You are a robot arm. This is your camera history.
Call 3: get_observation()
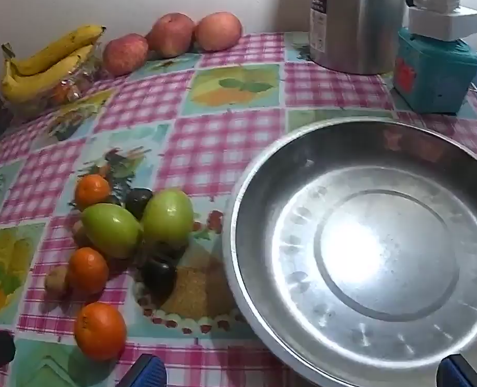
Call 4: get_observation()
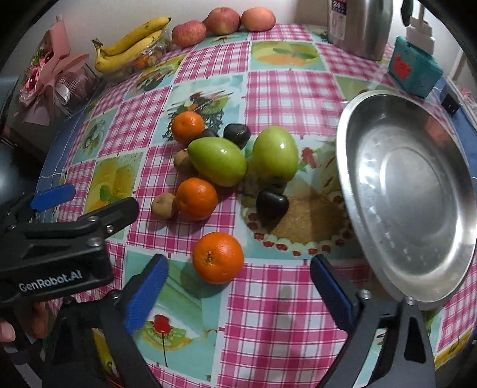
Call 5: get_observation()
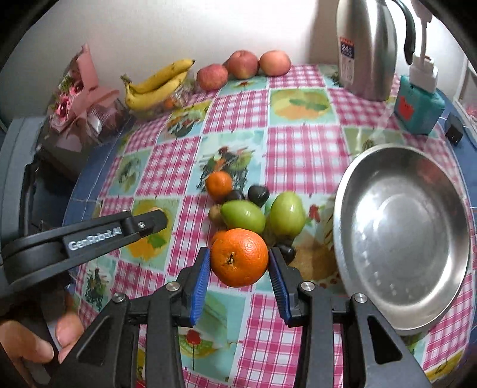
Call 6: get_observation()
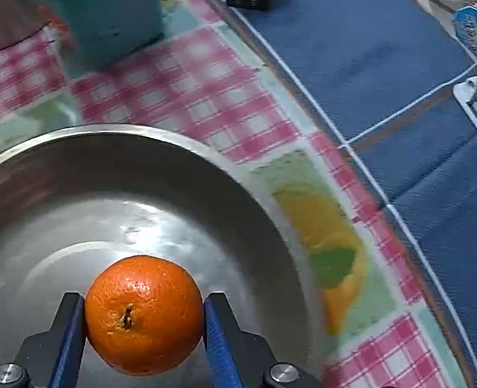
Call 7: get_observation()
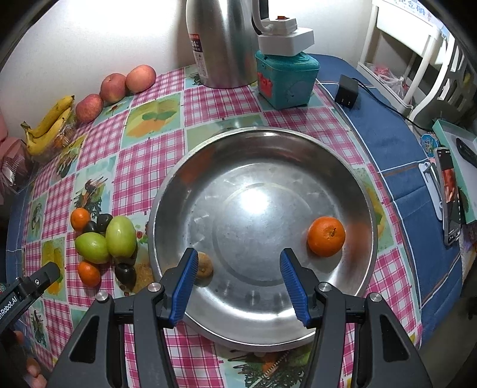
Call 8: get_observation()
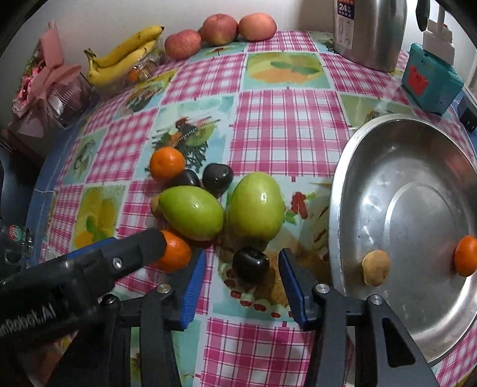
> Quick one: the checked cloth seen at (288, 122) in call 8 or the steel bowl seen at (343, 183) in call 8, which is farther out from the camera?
checked cloth
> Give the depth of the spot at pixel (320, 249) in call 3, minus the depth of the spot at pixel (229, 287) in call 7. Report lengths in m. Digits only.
0.048
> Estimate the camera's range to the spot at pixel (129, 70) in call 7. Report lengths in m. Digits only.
0.296
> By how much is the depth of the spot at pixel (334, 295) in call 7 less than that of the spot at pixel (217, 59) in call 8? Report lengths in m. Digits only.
0.199
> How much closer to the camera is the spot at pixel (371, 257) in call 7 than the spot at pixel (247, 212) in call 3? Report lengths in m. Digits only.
0.085
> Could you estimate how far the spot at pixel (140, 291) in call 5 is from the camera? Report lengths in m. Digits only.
0.226
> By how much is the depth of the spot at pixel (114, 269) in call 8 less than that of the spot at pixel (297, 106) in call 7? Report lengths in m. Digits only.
0.191
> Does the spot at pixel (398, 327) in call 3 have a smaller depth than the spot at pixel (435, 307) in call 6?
Yes
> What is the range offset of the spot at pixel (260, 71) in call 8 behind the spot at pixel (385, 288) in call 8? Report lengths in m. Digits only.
0.122
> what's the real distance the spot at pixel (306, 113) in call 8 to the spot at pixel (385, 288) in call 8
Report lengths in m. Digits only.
0.182
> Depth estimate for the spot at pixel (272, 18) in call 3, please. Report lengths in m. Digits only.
0.482
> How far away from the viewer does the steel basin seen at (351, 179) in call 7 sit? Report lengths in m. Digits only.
0.170
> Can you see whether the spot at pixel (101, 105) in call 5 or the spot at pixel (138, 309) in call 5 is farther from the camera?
spot at pixel (101, 105) in call 5
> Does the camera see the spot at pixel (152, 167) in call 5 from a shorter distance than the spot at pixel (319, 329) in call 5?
No
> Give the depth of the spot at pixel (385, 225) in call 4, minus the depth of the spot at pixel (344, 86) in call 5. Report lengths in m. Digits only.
-0.137
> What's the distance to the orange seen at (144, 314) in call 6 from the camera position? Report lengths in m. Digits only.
0.097
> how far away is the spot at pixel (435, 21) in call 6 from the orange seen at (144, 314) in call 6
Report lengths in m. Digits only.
0.362
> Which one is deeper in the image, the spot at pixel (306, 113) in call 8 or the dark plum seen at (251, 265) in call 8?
spot at pixel (306, 113) in call 8
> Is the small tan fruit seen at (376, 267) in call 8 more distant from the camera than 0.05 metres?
Yes
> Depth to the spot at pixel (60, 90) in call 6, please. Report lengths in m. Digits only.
0.245
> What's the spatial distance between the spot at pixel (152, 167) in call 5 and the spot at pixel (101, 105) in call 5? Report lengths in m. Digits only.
0.274
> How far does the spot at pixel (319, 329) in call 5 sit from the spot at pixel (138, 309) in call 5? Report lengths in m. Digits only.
0.072
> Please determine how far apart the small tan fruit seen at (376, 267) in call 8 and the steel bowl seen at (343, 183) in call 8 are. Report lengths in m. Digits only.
0.062
